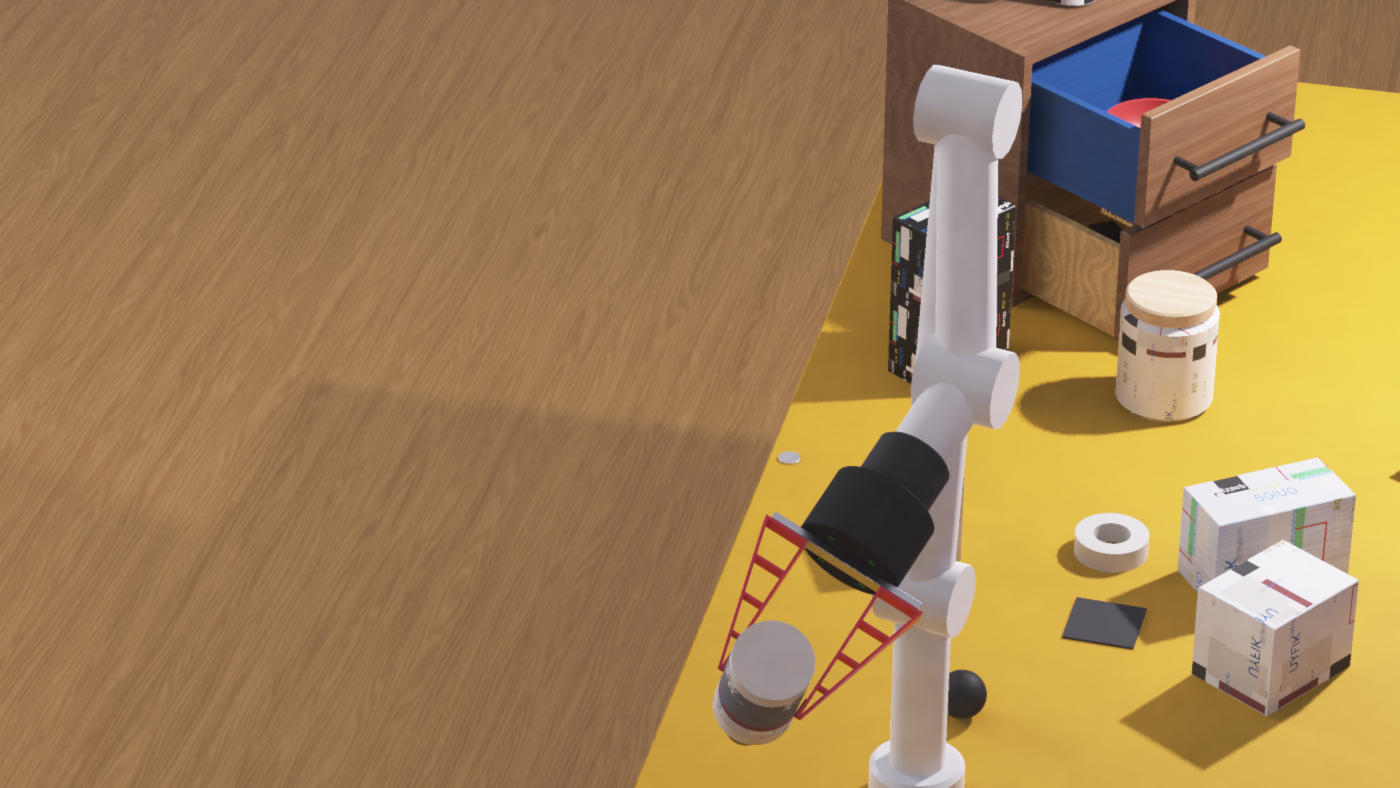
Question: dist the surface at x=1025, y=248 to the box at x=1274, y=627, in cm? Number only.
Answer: 68

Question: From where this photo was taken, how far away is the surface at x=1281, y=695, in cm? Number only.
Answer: 344

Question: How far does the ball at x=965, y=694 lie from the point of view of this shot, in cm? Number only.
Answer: 341

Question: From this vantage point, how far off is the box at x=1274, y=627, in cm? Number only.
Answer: 340

